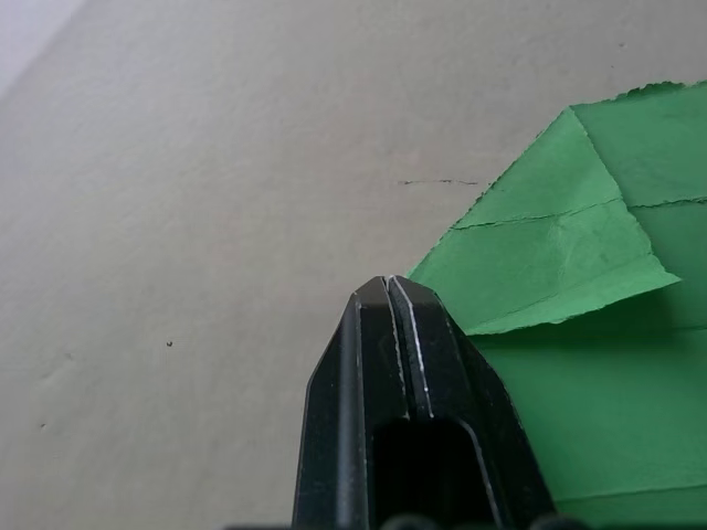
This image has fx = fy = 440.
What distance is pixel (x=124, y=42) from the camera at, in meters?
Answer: The camera sees pixel (x=124, y=42) at a depth of 0.154 meters.
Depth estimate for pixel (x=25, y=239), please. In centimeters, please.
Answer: Pixel (x=25, y=239) lies at roughly 11.8 centimeters from the camera.
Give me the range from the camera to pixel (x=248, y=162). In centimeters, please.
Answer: Seen from the camera, pixel (x=248, y=162) lies at a depth of 12.6 centimeters.
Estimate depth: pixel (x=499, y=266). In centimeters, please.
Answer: Relative to the camera, pixel (x=499, y=266) sits at a depth of 10.2 centimeters.
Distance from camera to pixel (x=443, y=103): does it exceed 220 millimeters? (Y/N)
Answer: N
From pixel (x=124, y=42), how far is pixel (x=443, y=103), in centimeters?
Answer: The vector from pixel (x=124, y=42) to pixel (x=443, y=103) has a length of 11.6 centimeters.
